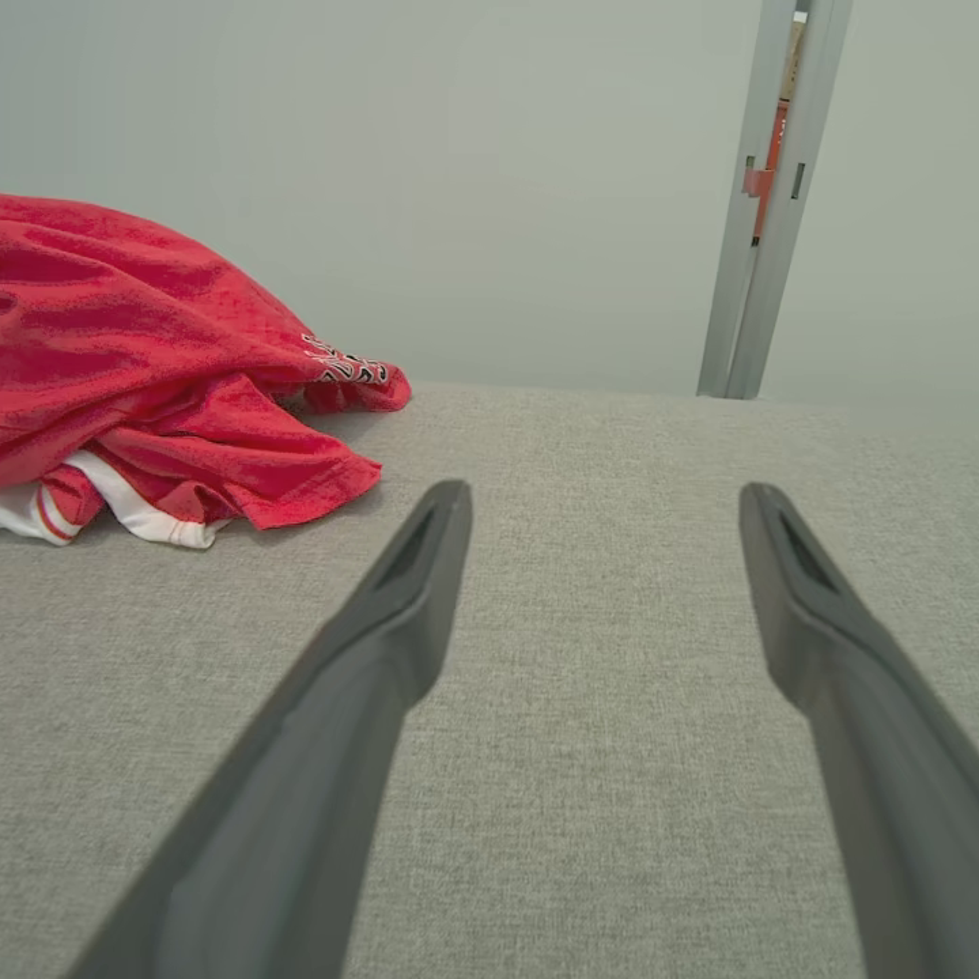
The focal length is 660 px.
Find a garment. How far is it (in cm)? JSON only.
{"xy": [110, 354], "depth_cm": 26.8}
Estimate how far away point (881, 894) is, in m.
0.058
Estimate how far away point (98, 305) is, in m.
0.263
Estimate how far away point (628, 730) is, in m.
0.225
